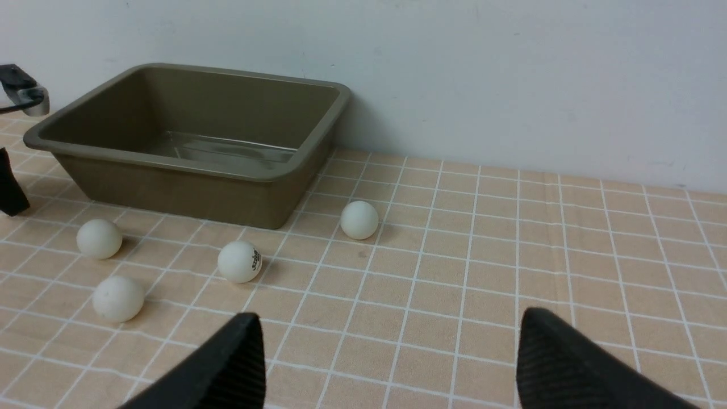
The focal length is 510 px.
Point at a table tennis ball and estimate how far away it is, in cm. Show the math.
Position in the image: (359, 216)
Opposite edges: (340, 220), (378, 220)
Apparent span = 378 − 340 = 38 px
Real span ≈ 3.9 cm
Distance from the camera = focal length × real span ÷ apparent span = 510 × 3.9 ÷ 38 = 52.3 cm
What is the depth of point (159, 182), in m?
0.53
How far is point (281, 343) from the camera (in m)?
0.43
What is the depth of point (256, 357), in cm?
11.1
